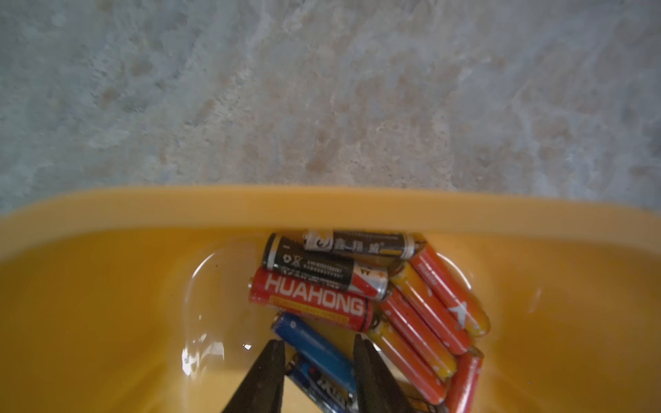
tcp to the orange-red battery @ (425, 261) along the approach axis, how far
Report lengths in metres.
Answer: 0.009m.
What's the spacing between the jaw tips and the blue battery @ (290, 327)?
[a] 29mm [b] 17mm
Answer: b
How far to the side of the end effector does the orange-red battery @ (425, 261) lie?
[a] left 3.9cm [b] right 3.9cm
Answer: b
